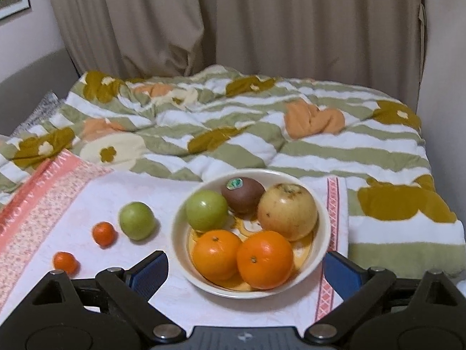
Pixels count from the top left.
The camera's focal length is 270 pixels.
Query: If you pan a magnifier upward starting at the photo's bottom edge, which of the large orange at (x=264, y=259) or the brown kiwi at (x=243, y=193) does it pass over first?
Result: the large orange
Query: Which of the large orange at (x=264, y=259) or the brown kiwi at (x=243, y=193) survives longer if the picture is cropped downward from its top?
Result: the large orange
